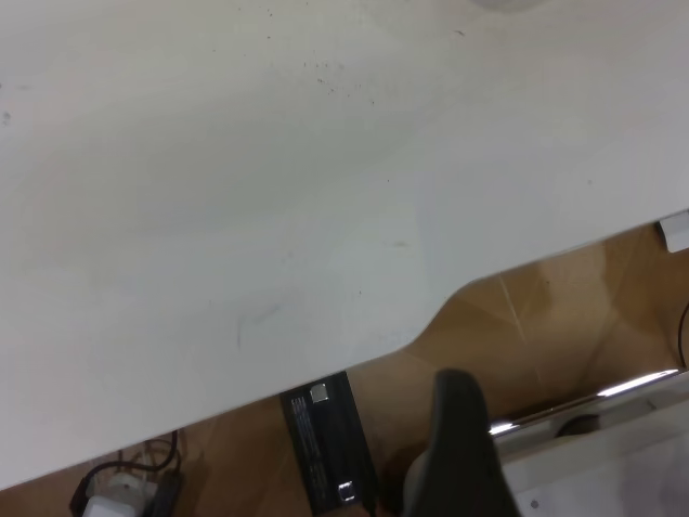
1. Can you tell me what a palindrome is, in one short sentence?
A palindrome is a word or phrase that reads the same forwards and backwards.
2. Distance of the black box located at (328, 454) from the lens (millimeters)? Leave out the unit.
1144
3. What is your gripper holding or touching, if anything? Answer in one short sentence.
Your gripper doesn't appear to be holding anything.
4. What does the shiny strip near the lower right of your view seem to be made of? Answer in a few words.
Shiny metal
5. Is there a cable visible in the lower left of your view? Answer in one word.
Yes
